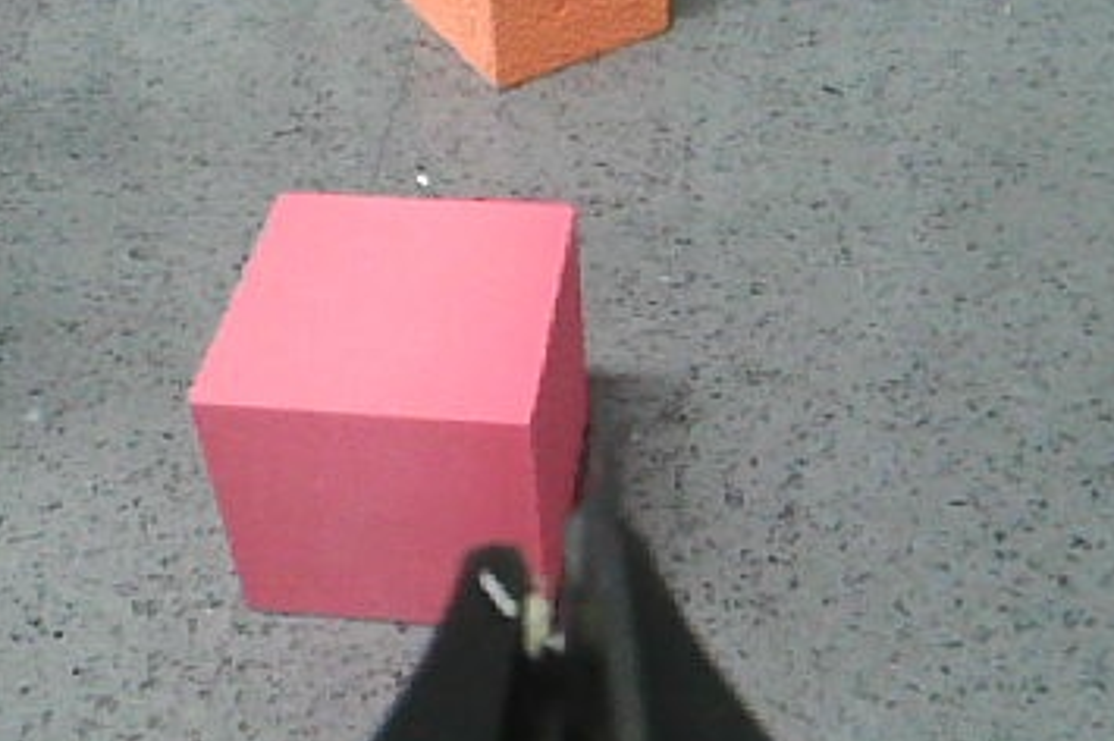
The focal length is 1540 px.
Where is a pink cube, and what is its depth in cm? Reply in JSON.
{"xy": [390, 397], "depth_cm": 27.0}
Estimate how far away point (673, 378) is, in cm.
35.2
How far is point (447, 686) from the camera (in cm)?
9.1
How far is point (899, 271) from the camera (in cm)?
37.5
